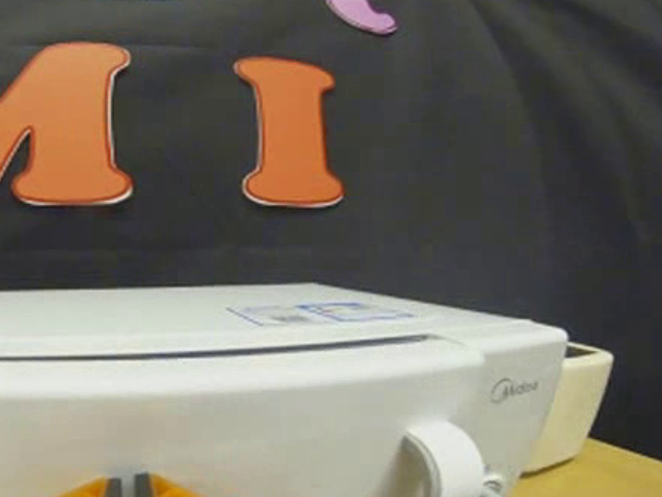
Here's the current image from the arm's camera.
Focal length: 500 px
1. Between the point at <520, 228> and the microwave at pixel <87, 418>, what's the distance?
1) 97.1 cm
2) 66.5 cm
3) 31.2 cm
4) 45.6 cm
1) 97.1 cm
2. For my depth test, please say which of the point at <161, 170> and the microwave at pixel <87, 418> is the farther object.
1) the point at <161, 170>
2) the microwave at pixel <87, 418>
1) the point at <161, 170>
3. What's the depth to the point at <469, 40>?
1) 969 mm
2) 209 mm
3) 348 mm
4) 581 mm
1) 969 mm
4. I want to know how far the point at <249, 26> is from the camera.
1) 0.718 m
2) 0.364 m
1) 0.718 m
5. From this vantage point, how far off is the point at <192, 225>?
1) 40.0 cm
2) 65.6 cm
2) 65.6 cm
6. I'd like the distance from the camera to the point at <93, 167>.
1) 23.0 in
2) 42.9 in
1) 23.0 in
